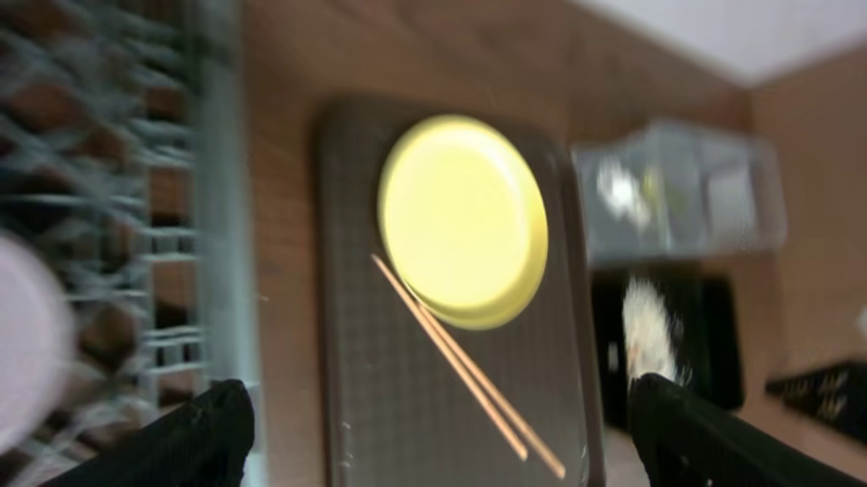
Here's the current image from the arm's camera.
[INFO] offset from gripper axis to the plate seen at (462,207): 24 millimeters to the right, 80 millimeters down.
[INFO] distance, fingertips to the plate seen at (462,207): 329 millimeters.
